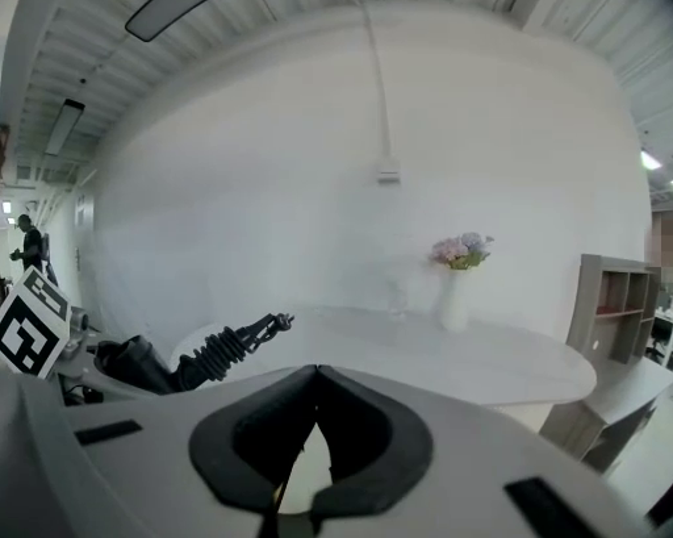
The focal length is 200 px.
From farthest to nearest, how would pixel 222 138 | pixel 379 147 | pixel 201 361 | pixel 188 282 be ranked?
pixel 188 282 > pixel 222 138 > pixel 379 147 > pixel 201 361

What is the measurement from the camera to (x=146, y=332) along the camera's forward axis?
116.4 cm

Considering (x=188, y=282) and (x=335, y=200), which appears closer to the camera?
(x=335, y=200)

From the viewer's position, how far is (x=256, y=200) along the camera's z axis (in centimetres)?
87.7

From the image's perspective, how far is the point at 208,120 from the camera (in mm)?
897

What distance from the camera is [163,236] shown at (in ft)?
3.38

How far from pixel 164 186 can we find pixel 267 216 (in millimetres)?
877

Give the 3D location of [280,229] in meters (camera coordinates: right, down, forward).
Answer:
(-0.251, -0.179, 0.868)

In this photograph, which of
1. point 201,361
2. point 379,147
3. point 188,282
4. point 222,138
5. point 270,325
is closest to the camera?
point 201,361

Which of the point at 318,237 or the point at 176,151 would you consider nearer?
the point at 318,237

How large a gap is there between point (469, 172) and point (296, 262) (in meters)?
0.83

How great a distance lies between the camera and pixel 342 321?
2.320 ft

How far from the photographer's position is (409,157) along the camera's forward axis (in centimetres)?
73.9

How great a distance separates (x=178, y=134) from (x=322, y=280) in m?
1.38

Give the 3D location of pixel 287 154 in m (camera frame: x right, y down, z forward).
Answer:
(-0.221, -0.529, 0.830)

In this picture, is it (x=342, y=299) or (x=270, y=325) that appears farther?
(x=342, y=299)

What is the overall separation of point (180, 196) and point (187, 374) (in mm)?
1230

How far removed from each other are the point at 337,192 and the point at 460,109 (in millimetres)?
680

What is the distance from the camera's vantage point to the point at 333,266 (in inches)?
33.07

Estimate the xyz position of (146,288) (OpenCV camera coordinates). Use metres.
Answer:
(-1.404, 0.145, 1.112)

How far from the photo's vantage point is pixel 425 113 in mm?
702

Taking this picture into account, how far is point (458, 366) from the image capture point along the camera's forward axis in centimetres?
41.8

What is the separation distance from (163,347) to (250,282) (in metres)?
1.04
